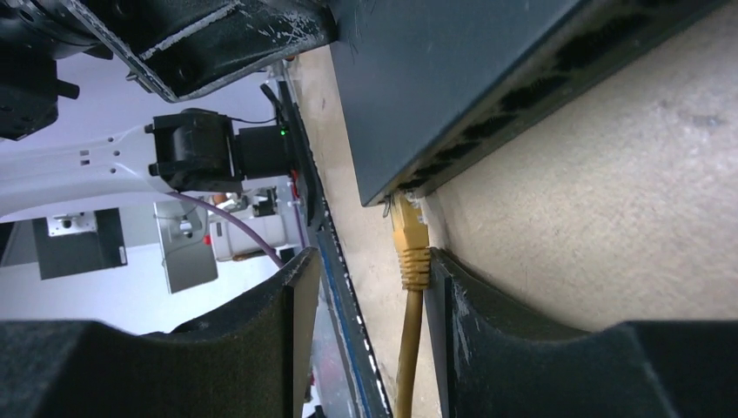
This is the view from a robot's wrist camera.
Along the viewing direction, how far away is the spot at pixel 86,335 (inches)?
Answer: 1.3
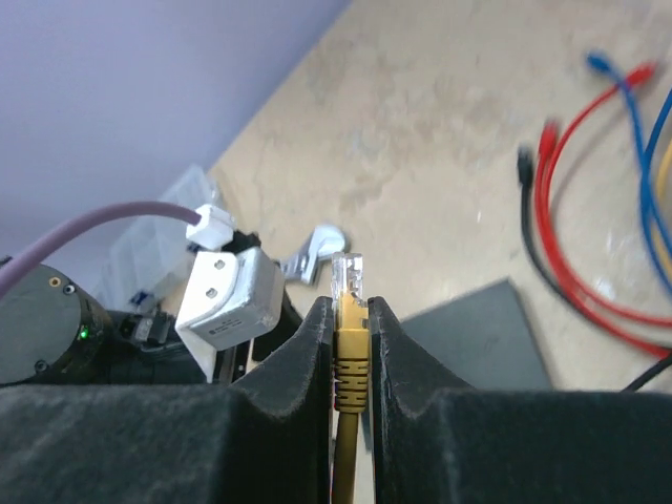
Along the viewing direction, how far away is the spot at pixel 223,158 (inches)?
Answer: 28.4
